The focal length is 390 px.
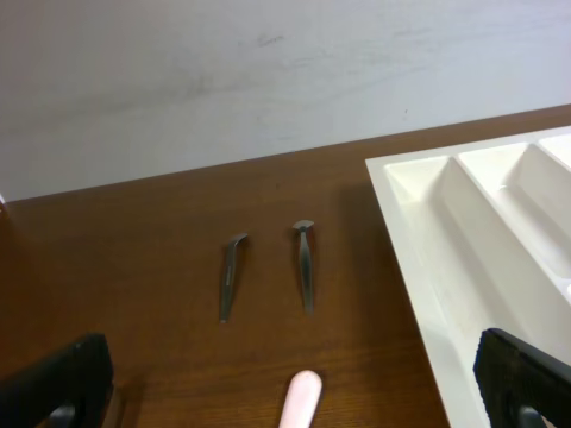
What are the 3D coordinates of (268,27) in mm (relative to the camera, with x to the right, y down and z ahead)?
(-23, -256, 531)

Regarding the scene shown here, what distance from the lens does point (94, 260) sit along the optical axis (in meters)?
0.460

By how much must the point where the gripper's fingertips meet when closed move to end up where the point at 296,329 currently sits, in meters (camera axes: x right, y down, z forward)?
(0.007, 0.059, 0.216)

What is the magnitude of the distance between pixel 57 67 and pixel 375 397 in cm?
60.3

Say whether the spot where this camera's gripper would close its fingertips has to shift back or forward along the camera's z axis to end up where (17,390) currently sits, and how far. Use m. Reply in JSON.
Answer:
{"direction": "back", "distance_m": 0.028}

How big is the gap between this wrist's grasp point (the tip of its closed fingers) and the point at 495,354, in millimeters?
47

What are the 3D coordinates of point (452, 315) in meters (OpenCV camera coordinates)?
(0.128, 0.078, 0.291)

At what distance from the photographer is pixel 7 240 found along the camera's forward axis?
1.811 ft

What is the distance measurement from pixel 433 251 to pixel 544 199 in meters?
0.130

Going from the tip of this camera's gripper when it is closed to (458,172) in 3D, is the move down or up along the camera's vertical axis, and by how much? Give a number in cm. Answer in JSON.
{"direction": "up", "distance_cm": 7.6}

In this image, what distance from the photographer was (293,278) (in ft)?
1.190

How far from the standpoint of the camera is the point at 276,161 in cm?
60.0

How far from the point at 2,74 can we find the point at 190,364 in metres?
0.543

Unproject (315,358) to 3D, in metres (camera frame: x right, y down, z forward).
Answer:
(0.023, 0.107, 0.284)

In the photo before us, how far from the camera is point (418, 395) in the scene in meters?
0.245

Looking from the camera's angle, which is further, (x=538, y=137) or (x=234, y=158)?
(x=234, y=158)

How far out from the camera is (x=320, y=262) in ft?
1.229

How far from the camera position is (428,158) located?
412mm

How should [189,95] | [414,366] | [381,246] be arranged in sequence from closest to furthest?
[414,366] → [381,246] → [189,95]

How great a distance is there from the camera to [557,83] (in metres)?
0.555

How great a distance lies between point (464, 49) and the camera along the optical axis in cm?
53.6

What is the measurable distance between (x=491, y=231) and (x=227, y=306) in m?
0.236

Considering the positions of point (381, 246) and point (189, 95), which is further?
point (189, 95)

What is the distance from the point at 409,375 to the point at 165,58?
0.513 m

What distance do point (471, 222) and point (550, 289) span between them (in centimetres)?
12.3

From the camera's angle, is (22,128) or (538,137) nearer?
(538,137)

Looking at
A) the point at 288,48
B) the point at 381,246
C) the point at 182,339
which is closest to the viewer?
the point at 182,339
